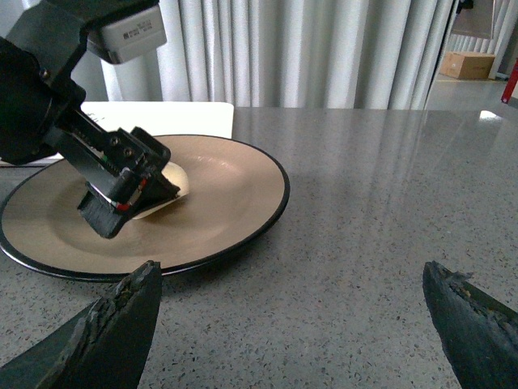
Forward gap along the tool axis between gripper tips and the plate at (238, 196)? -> Approximately 18.8 cm.
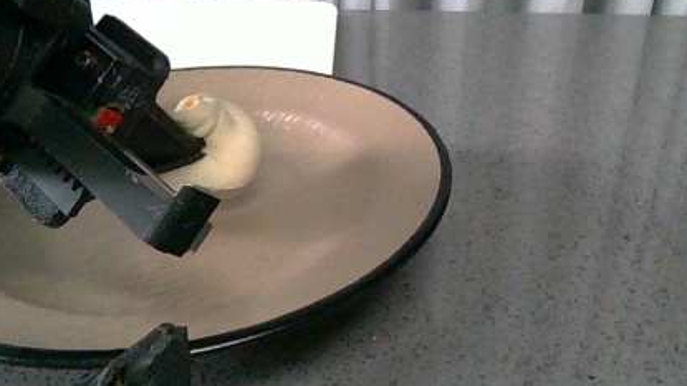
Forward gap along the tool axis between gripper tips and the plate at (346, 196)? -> Approximately 18.5 cm.
